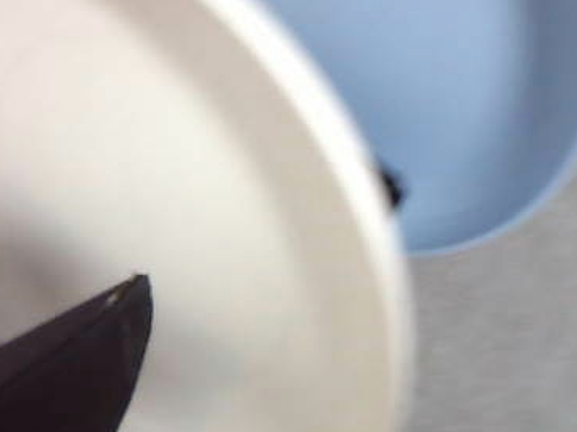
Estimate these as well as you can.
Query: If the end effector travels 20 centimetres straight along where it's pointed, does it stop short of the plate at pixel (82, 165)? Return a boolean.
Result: false
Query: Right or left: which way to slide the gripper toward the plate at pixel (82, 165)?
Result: left
